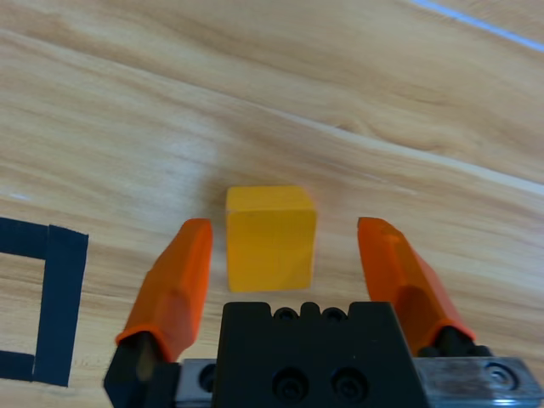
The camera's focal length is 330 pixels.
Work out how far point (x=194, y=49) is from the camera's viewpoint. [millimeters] 154
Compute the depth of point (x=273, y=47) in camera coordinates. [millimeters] 158
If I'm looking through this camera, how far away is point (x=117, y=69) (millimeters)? 153
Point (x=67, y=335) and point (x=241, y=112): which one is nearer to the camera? point (x=241, y=112)
